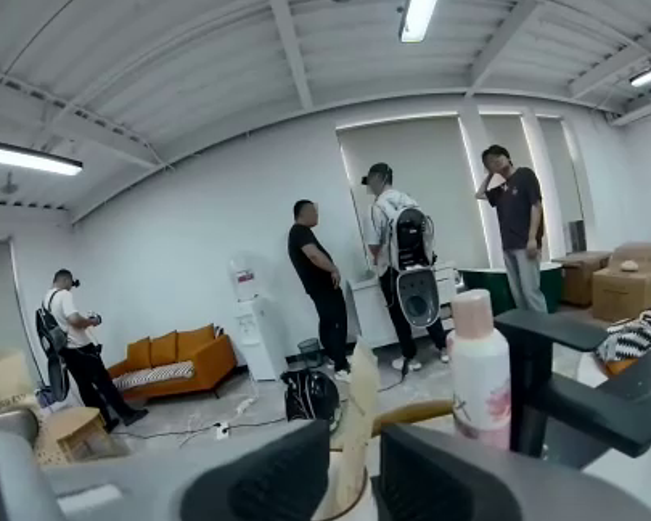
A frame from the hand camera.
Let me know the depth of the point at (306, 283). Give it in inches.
The z-distance from the camera to the point at (306, 283) is 86.9 in.
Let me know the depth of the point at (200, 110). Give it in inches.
The z-distance from the camera to the point at (200, 110) is 91.4 in.
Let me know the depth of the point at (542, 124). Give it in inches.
The z-distance from the camera to the point at (542, 124) is 101.4 in.
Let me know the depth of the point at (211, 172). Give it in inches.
The z-distance from the camera to the point at (211, 172) is 111.3 in.
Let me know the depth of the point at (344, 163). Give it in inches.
The z-distance from the camera to the point at (344, 163) is 108.3 in.
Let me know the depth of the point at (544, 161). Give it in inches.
The z-distance from the camera to the point at (544, 161) is 97.5 in.
